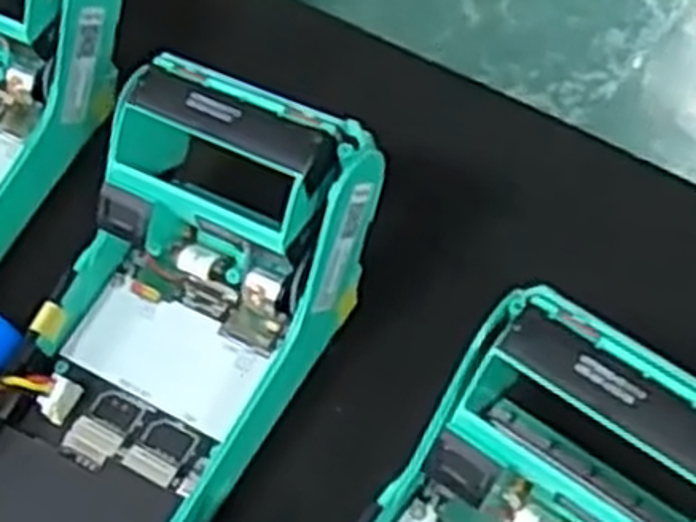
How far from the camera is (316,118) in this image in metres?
0.318

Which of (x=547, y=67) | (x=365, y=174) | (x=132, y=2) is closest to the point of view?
(x=365, y=174)

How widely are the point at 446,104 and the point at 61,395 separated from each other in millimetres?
159

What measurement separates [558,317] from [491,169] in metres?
0.104

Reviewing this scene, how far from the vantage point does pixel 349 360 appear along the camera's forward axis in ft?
1.159

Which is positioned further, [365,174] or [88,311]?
[88,311]

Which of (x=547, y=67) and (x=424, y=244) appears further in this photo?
(x=547, y=67)

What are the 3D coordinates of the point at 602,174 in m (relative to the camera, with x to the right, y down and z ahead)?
(0.075, -0.025, 0.364)

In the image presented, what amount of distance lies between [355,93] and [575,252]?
4.03 inches

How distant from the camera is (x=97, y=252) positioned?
35.2cm

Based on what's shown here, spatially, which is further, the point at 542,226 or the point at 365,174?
the point at 542,226

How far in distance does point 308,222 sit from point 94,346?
84 mm

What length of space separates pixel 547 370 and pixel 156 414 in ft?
0.401

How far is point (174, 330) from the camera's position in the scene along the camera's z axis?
0.351 m

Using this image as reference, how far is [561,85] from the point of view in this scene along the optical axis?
21.78 inches

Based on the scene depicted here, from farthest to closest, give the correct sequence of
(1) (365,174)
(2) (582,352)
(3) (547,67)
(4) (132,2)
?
(3) (547,67) → (4) (132,2) → (1) (365,174) → (2) (582,352)

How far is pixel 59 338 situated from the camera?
35.0cm

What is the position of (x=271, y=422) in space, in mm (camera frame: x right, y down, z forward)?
(-22, 47, 337)

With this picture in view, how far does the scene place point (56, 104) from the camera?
0.379m

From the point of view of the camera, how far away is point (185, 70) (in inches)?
12.99

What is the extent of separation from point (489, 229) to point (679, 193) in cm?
5.5

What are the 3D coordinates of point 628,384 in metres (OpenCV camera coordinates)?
(0.063, 0.028, 0.273)

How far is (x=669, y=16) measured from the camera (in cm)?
59.3
